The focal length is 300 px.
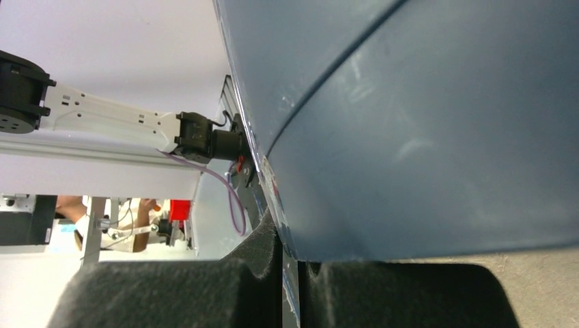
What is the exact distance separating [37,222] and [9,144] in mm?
478

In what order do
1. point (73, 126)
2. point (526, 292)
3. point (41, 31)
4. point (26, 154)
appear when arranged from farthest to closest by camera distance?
point (26, 154), point (41, 31), point (73, 126), point (526, 292)

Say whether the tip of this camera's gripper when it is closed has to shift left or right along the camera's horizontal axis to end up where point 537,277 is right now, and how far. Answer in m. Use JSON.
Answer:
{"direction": "right", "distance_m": 0.135}

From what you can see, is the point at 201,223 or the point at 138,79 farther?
the point at 201,223

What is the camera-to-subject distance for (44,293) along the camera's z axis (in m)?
2.421

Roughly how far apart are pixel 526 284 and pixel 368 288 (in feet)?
0.613

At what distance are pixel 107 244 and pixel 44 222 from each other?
0.279 meters

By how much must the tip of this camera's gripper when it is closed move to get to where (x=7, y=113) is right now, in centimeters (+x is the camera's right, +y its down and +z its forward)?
(-37.9, -8.8, 23.5)

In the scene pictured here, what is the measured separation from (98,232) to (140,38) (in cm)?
103.9

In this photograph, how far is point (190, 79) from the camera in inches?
31.85

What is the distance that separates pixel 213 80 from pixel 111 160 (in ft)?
1.542

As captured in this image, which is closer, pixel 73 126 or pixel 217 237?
pixel 73 126

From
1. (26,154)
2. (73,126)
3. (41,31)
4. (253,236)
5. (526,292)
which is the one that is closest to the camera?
(253,236)

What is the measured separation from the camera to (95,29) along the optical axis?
66.8 cm

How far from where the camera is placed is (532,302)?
0.160 metres

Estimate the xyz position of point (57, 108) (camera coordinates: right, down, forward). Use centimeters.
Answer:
(-34.8, -8.7, 42.5)

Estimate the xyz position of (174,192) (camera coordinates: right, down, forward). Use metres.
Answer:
(-0.515, 0.104, 1.256)

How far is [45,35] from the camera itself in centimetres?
64.9

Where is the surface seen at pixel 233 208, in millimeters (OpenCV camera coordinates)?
(-134, 88, 647)

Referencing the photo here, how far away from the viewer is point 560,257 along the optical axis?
0.495ft

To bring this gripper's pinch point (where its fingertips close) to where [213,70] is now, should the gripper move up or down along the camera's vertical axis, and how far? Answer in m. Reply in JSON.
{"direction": "up", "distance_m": 0.287}

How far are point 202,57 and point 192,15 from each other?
0.340 ft

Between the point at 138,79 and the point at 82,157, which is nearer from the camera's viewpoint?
the point at 138,79

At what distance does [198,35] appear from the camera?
0.743 m

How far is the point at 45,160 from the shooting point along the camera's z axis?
96.4cm

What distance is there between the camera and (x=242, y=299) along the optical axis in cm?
3.8

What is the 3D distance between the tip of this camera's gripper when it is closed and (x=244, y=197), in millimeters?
437
